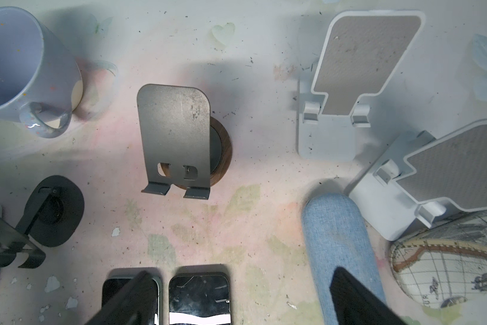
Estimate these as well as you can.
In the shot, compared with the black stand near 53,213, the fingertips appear lower.
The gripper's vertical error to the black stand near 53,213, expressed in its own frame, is 3.3 inches down.
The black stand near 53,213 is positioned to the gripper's left.
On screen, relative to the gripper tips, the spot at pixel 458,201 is higher.
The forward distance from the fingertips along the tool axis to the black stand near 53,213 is 5.8 inches.
